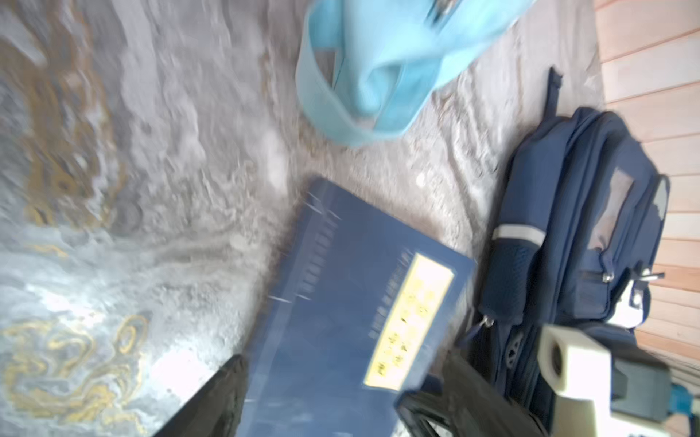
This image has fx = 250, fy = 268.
Vector, fingertips to the blue book, camera axes x right, y down, z forward, mm.
(15, -10, 61)

